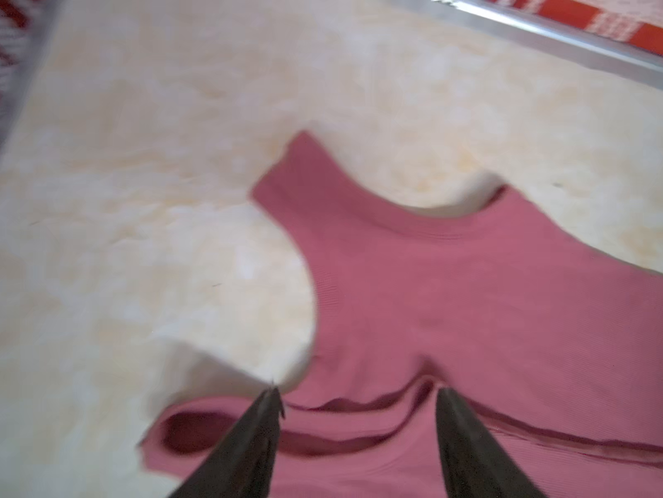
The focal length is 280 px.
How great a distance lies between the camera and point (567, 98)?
0.873 feet

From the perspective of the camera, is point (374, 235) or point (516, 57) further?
point (516, 57)

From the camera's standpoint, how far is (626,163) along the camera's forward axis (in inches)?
10.21

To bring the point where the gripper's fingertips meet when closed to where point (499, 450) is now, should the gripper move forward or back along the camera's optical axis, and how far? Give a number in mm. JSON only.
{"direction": "back", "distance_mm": 30}

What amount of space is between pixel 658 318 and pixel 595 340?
0.073 m

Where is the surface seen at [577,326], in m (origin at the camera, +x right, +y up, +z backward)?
(0.226, -0.067, -0.237)

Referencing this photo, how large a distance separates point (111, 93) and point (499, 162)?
13.80 inches

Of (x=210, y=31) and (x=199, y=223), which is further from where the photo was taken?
(x=210, y=31)

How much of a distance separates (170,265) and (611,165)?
42.4 cm

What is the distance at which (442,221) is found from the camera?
0.808 ft

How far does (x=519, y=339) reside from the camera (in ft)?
0.769

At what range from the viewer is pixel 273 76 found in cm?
25.9

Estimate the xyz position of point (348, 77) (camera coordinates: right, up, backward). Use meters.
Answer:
(0.017, 0.151, -0.261)

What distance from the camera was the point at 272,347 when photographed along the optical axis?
0.230 meters

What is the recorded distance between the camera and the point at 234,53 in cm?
26.1

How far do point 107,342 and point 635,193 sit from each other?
0.493 meters

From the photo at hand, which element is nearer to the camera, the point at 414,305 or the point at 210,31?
the point at 414,305

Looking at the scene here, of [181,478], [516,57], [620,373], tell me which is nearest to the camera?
[181,478]

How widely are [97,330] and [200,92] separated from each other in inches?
7.80

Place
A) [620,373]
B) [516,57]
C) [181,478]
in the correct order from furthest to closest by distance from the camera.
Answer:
[516,57]
[620,373]
[181,478]

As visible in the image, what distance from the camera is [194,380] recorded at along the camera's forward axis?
0.739ft

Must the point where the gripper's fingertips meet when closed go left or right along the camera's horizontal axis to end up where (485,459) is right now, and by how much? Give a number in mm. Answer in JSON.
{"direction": "right", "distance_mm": 28}

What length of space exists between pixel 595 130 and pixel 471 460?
0.350 m

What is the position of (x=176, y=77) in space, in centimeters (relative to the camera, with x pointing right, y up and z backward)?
(-13.4, 14.1, -25.6)

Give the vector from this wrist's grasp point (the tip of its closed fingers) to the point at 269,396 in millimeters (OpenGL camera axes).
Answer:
(-27, 7, 5)

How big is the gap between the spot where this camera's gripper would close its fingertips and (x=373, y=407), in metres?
0.151

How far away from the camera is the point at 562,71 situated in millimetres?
270
